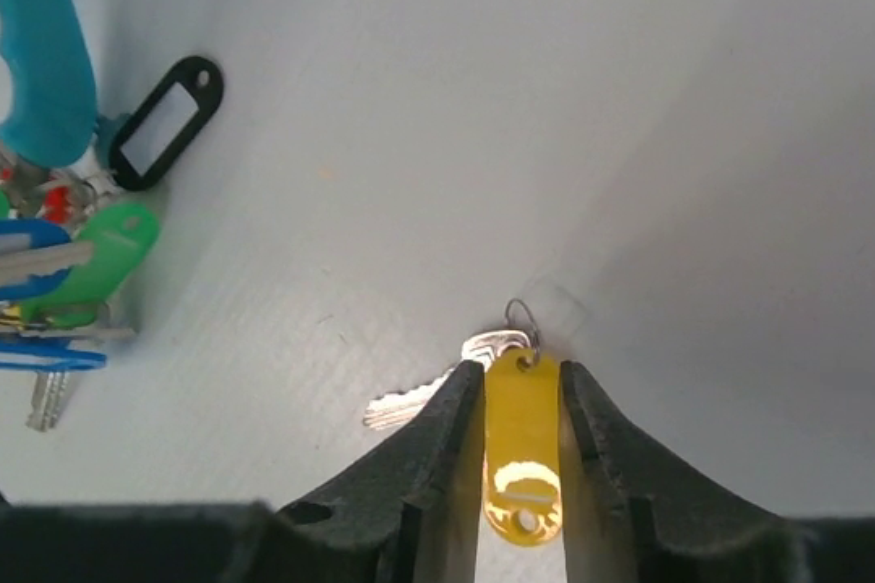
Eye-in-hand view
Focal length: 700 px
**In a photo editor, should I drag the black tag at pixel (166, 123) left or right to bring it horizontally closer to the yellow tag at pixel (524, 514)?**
right

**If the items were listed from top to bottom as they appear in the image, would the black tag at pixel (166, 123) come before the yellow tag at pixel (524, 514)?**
yes

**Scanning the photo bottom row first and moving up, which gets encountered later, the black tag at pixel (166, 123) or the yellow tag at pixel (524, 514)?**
the black tag

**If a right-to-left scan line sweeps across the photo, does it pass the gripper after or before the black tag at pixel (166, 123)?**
before

